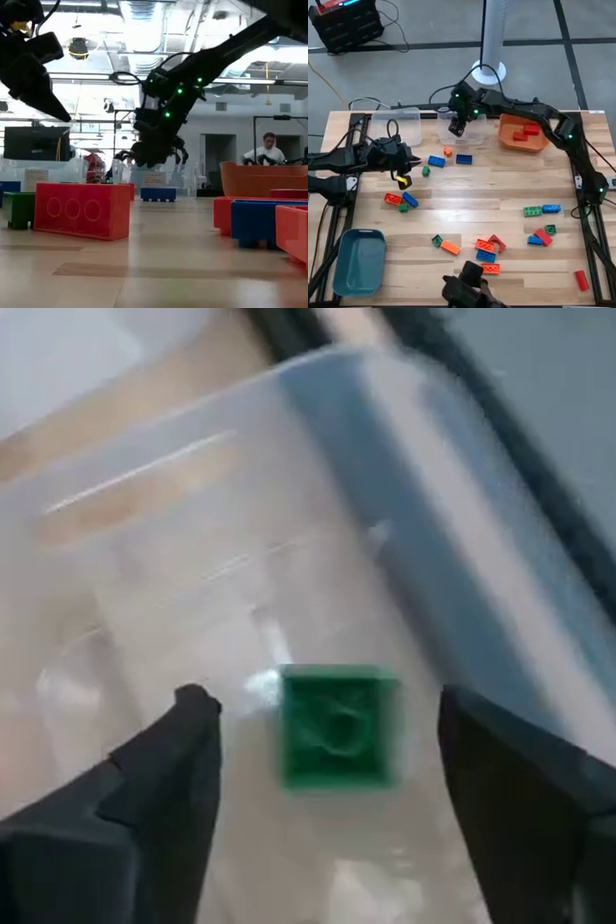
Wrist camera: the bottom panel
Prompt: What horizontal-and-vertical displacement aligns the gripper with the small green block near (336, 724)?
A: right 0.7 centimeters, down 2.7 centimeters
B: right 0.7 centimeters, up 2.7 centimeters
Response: A

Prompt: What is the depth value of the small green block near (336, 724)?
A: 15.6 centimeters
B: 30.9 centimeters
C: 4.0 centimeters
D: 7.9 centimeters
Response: A

